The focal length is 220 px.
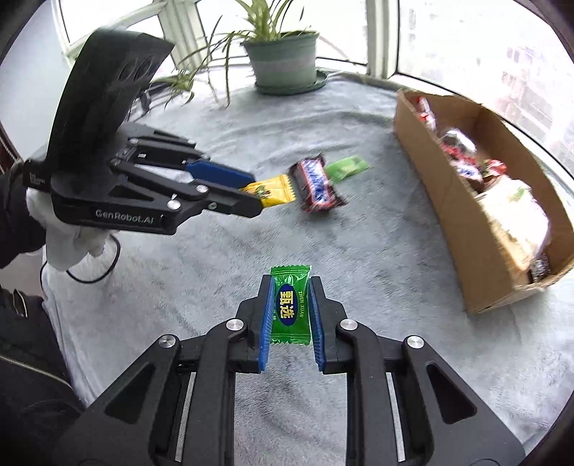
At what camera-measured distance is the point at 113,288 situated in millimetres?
179

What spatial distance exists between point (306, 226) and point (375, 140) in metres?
0.155

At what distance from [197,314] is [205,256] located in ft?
0.176

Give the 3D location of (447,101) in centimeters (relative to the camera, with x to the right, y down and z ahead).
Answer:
(21.7, -17.1, 20.6)

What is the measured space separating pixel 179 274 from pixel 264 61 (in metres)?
0.356

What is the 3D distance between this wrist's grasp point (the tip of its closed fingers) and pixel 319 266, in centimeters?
4.7

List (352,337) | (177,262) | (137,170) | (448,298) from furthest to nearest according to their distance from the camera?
1. (177,262)
2. (448,298)
3. (137,170)
4. (352,337)

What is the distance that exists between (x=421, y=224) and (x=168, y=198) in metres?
0.200

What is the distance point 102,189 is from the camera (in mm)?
86

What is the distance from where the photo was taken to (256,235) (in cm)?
19.3

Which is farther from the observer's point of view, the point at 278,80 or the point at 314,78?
the point at 314,78

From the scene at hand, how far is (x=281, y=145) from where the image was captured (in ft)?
0.865

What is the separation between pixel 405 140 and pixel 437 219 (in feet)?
0.348

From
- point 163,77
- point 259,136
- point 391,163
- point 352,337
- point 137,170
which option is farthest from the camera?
point 163,77

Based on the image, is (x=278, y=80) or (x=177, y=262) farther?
(x=278, y=80)

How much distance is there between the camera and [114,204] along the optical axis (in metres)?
0.085

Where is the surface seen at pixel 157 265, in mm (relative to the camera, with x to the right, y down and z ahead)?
(-129, 38, 189)

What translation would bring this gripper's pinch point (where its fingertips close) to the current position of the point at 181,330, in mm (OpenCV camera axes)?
(-88, 48, 22)

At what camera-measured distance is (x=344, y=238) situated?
18.0 centimetres

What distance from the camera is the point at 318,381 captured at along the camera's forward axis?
0.395 ft

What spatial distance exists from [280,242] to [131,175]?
127 mm

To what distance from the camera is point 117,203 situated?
0.086 metres

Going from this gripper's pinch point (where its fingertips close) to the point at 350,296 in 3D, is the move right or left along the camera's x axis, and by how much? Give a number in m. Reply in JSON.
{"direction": "right", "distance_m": 0.044}

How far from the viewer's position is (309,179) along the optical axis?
197mm

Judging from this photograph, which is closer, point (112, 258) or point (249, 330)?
point (249, 330)

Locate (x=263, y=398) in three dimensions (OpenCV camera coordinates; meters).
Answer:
(-0.017, 0.117, 0.116)

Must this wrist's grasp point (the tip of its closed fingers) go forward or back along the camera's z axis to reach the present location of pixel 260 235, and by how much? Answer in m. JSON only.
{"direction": "forward", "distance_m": 0.063}
